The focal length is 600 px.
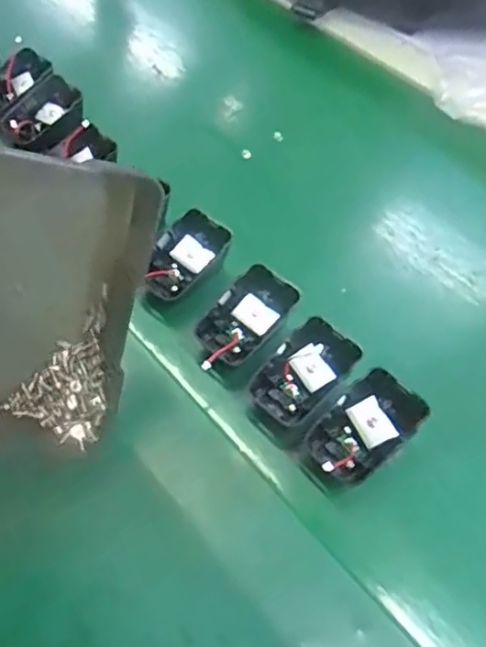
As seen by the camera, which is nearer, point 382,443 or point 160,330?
point 382,443

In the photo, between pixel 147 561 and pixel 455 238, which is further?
pixel 455 238

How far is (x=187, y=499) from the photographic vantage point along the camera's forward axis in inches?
13.69

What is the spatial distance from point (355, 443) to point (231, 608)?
0.394ft

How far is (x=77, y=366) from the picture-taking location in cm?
35.0

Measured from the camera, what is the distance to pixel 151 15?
88.8cm

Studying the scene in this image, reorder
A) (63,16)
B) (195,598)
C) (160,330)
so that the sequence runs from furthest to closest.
(63,16)
(160,330)
(195,598)

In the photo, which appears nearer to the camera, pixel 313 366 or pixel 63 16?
pixel 313 366

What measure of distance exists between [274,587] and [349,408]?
0.116 m

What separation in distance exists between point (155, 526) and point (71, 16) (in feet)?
3.604

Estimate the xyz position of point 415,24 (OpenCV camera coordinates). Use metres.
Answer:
(0.180, -0.316, 0.656)

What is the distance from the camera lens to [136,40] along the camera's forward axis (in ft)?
3.078

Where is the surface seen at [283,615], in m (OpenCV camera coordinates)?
(0.020, 0.152, 0.317)

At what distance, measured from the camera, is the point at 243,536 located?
13.30 inches

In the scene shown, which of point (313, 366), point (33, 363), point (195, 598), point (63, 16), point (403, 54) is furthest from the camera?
point (63, 16)

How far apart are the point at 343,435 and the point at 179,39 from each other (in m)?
0.750

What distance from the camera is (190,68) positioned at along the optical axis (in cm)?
96.3

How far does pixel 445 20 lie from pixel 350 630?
0.600 m

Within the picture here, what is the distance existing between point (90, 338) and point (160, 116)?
0.795 meters

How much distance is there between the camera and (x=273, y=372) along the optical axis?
1.296ft

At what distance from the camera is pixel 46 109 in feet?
1.687

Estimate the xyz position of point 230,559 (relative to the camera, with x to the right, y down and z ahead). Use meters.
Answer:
(-0.008, 0.129, 0.331)

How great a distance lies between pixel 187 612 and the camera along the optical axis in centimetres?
31.4
